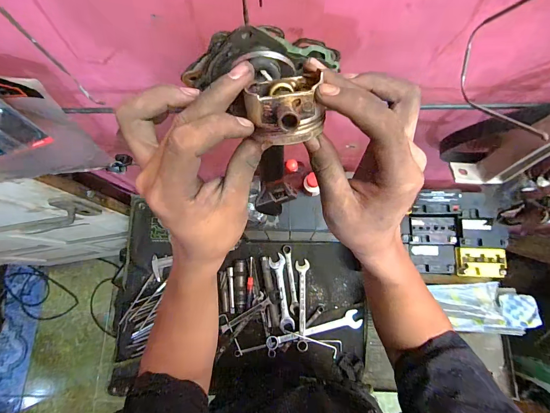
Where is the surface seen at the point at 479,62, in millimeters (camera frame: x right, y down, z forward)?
(238, -168, 346)

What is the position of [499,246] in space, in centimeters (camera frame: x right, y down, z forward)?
(52.9, 9.4, 69.9)

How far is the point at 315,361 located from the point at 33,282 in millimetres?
1557

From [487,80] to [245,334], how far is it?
706 millimetres

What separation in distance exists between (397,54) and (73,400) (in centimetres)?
189.6

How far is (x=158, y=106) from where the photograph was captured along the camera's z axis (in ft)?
0.641

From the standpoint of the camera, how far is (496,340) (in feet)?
2.396

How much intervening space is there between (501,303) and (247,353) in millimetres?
600

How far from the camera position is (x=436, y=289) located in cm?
69.2

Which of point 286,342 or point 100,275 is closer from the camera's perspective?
point 286,342

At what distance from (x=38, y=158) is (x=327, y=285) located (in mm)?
676

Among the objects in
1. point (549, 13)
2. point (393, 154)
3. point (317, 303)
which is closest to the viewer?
point (393, 154)

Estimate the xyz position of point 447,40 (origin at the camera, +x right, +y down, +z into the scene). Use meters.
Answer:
(0.181, -0.175, 0.313)

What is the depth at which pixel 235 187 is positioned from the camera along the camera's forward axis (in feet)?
0.707

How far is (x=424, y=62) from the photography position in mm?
346

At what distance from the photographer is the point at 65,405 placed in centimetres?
140.0

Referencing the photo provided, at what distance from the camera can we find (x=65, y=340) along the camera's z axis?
1455 millimetres

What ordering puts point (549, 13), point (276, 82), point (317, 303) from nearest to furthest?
1. point (276, 82)
2. point (549, 13)
3. point (317, 303)

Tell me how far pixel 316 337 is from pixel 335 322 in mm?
63

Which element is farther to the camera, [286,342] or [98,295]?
[98,295]

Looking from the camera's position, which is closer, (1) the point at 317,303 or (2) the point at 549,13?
(2) the point at 549,13

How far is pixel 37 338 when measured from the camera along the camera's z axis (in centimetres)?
147.7

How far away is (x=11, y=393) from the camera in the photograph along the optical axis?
4.633ft
